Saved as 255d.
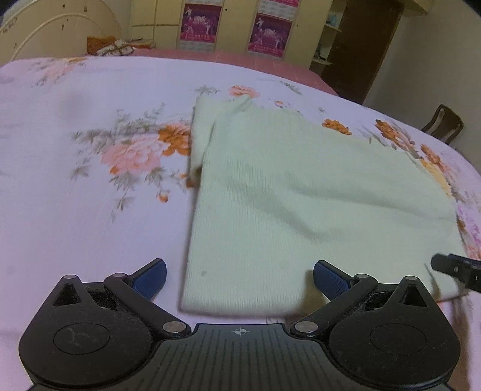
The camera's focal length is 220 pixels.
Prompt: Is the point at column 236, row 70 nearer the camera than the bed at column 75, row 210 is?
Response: no

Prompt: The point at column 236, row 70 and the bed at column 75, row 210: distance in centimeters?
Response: 42.0cm

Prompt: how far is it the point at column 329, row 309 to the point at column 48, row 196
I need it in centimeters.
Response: 22.5cm

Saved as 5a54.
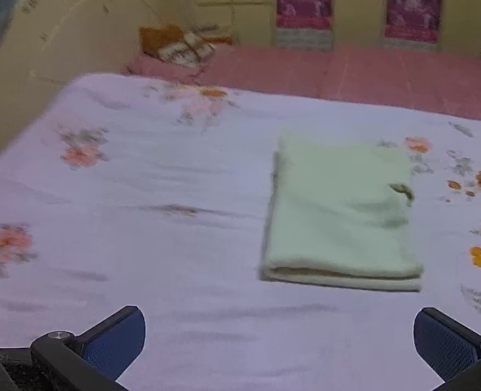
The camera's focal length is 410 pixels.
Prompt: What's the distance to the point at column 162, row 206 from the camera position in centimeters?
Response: 56.9cm

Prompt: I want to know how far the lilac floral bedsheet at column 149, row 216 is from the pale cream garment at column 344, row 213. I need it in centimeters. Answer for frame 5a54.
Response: 26.3cm

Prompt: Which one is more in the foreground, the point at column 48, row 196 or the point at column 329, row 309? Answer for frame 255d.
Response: the point at column 329, row 309

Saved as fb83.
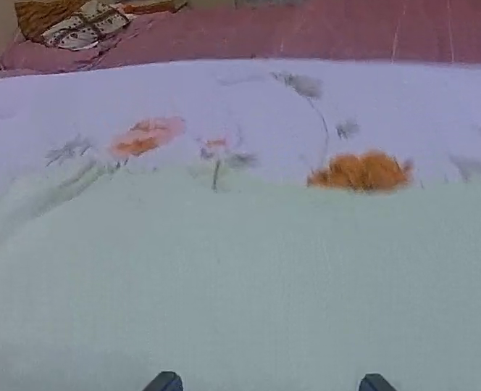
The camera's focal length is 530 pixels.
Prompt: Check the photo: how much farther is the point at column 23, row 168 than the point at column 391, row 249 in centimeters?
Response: 15.2cm

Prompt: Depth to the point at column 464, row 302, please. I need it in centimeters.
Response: 21.3cm

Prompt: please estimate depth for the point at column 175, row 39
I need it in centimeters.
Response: 178.3cm

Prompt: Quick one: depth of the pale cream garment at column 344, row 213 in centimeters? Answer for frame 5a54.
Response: 53.4cm

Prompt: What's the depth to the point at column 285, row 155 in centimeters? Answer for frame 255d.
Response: 24.2cm

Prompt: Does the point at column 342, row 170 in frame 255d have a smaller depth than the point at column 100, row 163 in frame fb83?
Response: yes

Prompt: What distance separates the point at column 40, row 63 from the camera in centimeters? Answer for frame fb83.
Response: 168.3cm

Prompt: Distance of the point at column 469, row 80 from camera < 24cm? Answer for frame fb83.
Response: no

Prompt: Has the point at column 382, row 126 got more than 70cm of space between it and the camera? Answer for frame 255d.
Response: no

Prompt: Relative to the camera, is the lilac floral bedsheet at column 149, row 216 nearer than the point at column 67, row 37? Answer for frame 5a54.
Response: yes

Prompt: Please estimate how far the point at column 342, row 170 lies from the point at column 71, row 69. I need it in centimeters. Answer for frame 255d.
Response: 55.3cm

